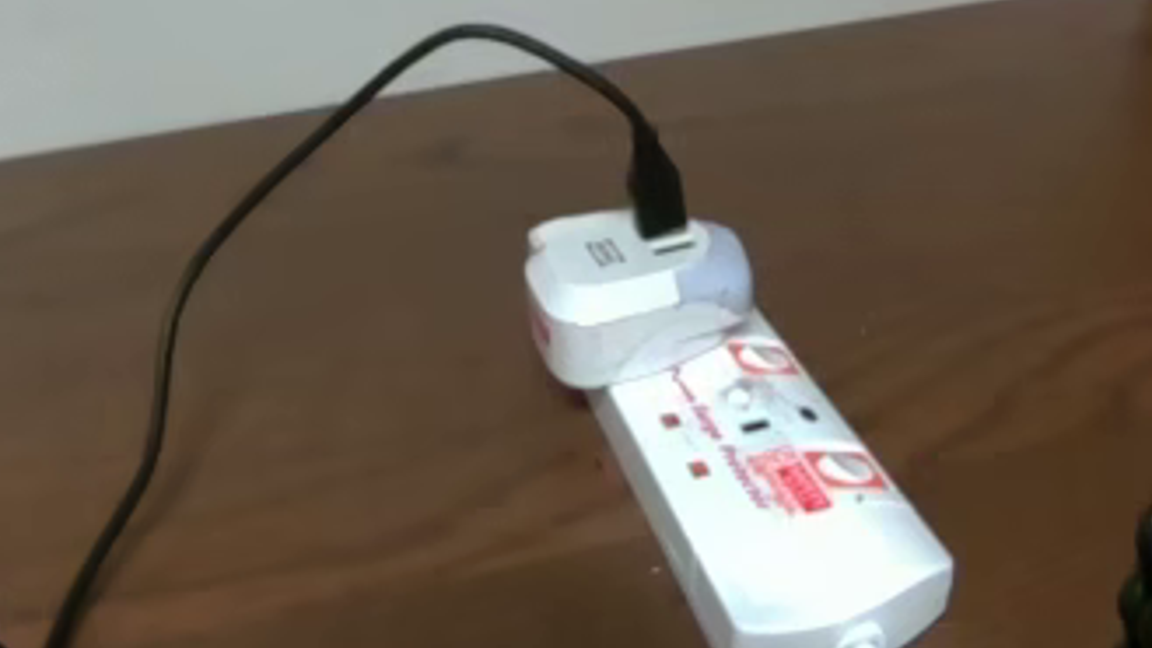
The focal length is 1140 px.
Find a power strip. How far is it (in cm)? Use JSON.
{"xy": [807, 555], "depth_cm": 28.6}
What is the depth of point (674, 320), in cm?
35.1
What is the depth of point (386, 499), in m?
0.352
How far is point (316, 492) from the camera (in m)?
0.356
